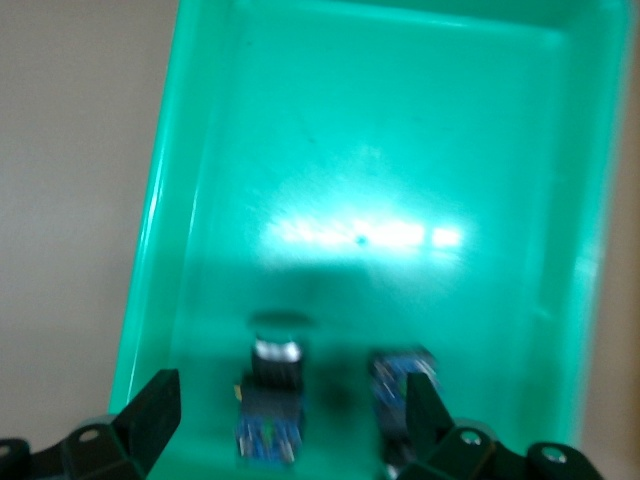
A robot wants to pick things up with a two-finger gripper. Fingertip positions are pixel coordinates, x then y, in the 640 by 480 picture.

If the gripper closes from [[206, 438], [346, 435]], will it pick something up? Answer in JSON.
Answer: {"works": true}

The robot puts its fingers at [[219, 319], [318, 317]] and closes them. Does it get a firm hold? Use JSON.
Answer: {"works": false, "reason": "misses"}

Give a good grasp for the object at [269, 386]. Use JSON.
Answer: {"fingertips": [[223, 395], [323, 390]]}

